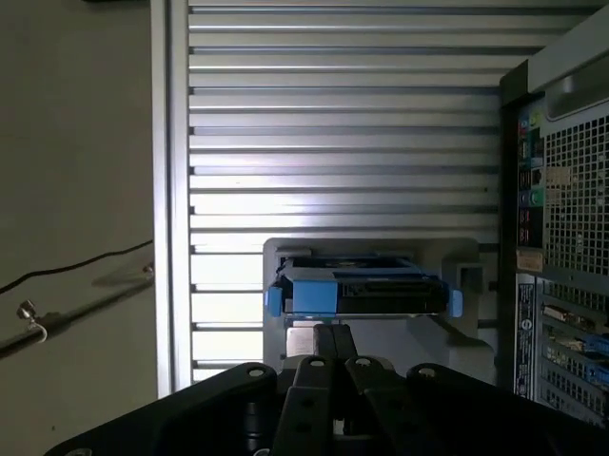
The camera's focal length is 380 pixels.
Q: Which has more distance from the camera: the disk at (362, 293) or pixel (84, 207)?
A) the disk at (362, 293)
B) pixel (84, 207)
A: B
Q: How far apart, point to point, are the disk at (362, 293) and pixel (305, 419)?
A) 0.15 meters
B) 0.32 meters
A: A
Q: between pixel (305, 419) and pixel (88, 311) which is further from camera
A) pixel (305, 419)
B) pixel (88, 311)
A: B
